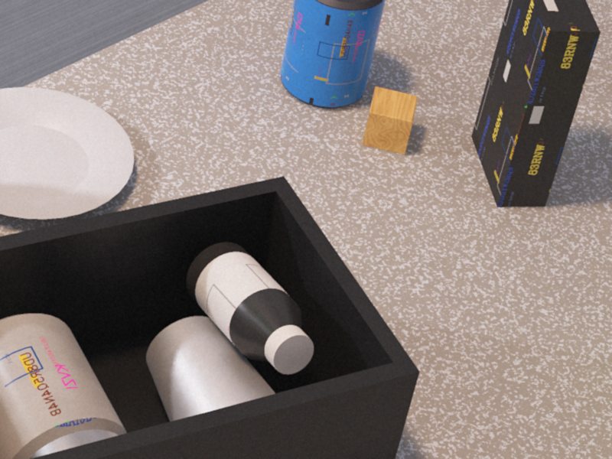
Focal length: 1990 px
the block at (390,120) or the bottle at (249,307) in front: The bottle
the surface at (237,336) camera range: 4.3ft
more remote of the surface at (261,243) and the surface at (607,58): The surface at (607,58)
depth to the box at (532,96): 5.0ft
